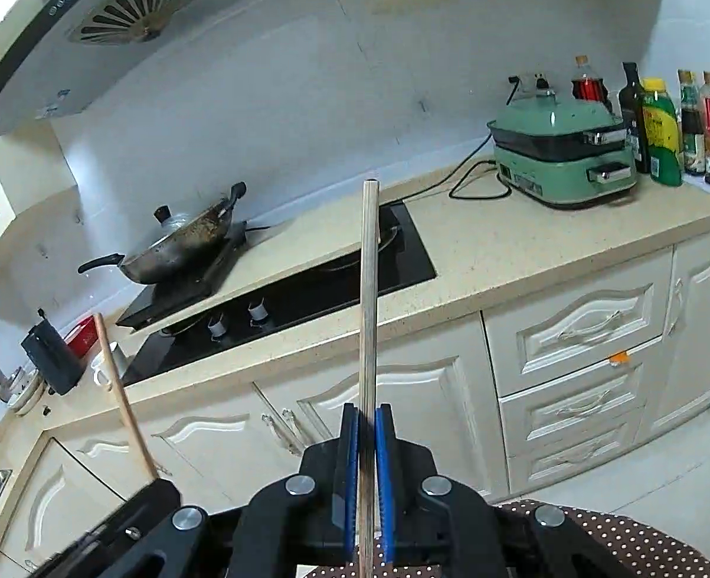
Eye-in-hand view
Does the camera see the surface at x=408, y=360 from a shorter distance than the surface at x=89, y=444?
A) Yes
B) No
A
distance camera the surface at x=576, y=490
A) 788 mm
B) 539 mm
A
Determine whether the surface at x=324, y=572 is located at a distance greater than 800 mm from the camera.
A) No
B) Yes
A
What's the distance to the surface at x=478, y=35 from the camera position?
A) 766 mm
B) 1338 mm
A
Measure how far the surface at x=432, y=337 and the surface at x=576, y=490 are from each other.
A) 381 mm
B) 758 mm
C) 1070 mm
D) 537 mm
B
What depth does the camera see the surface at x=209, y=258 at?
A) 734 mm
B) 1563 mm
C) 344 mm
A
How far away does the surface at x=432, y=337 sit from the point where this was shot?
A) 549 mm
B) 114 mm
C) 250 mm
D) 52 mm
A
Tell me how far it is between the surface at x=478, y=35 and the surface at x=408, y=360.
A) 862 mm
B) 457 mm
A
